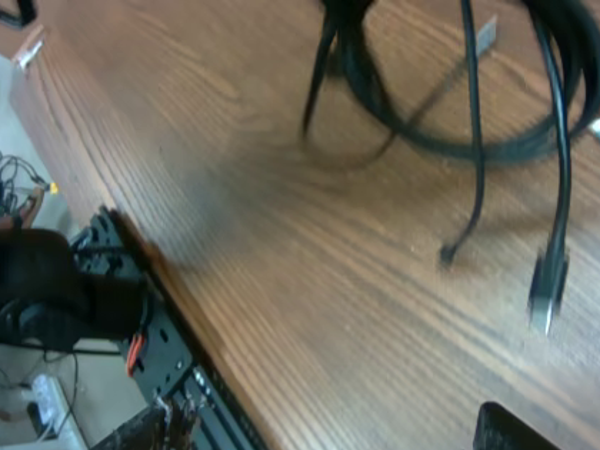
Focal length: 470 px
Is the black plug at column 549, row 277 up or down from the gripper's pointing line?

Down.

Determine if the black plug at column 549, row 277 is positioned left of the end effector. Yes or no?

No.

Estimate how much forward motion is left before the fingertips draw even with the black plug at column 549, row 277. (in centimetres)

20.9 cm.

